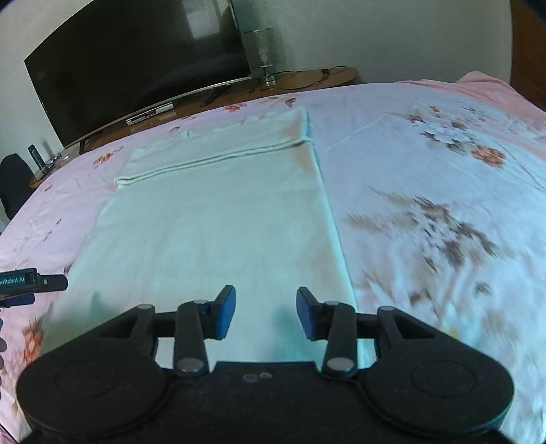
Query: What distance is there between the white garment located at (218, 218) and the spot at pixel (333, 184) in inches? No need to be exact.
Result: 6 inches
Query: Between the white garment located at (218, 218) and the spot at pixel (348, 100), what's closest to the camera?
Result: the white garment located at (218, 218)
Query: Report the depth value at the spot at pixel (70, 277). I need it in inches. No need to be exact.
Result: 11 inches
